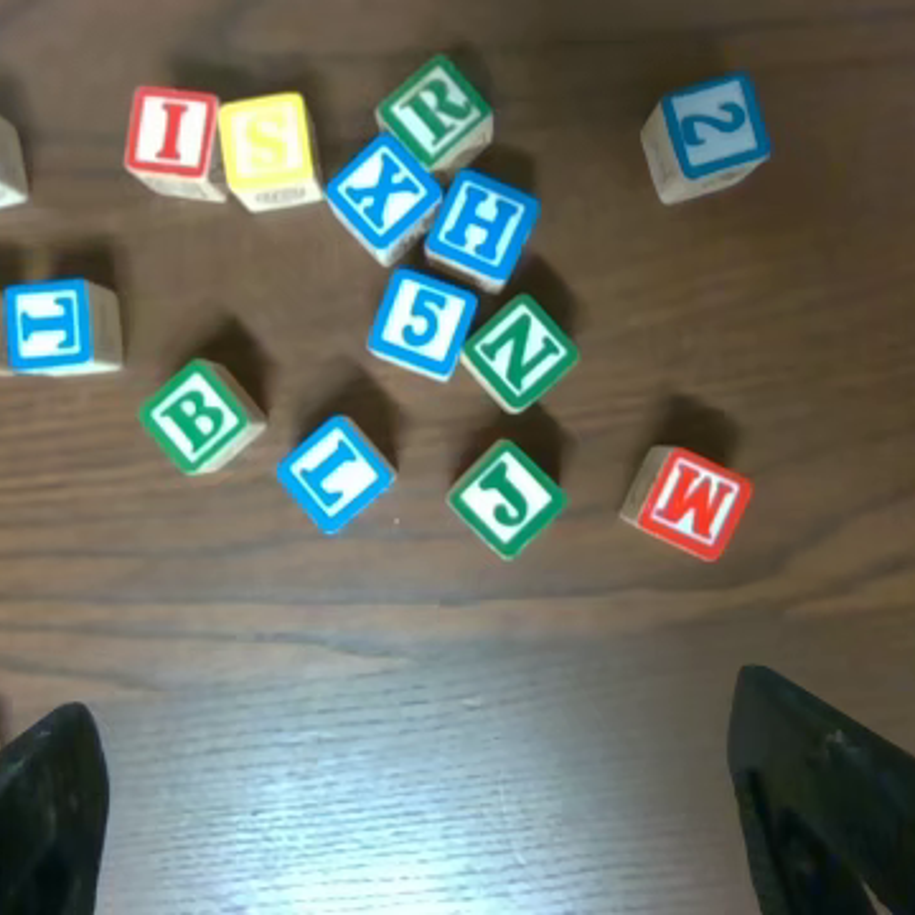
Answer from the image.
Would the hand remain short of the blue block at <334, 474> following a 33cm forward move along its axis? Return a boolean.

False

In this wrist-cam shot, is the blue block at <334, 474> on the left or the right side of the fingers?

left

Still short of the yellow block at <260, 123> after the jaws advance 18cm straight ahead? Return a boolean.

True

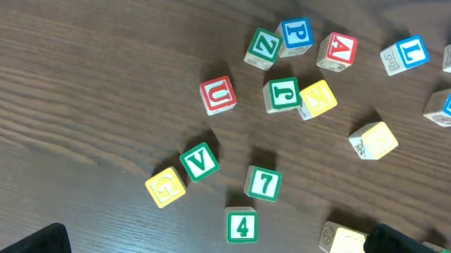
Would the hand remain short of the yellow block at <165, 185> following a 9cm forward move along its axis? Return a boolean.

True

In this wrist-cam shot, is the yellow block at <165, 185> on the left or the right side of the fingers?

left

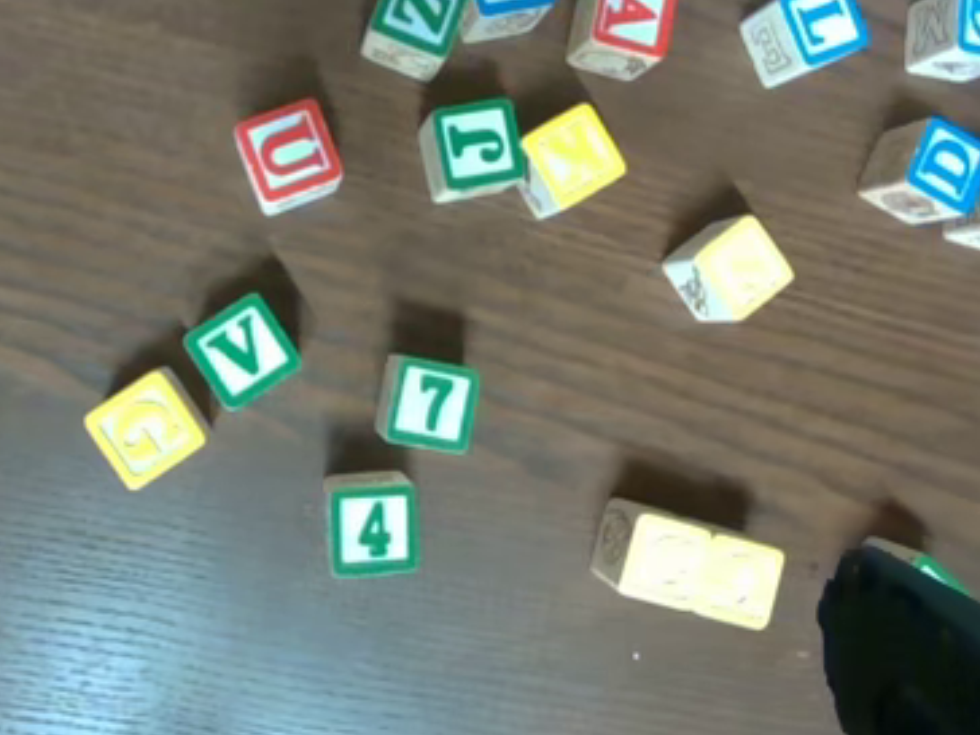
Would the hand remain short of the wooden block at <146, 426> following a 12cm forward move along its axis? Return a boolean.

True

In this wrist-cam shot, is the yellow block at <577, 162> on the left or the right side of the fingers?

right

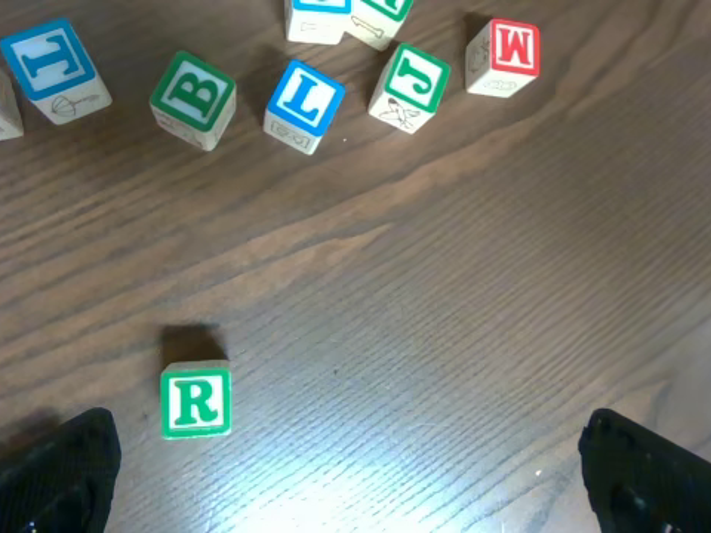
Would the hand remain short of the wooden block at <57, 76> following a 21cm forward move along its axis? Return a boolean.

False

In this wrist-cam shot, is the wooden block at <57, 76> on the left or the right side of the fingers?

left

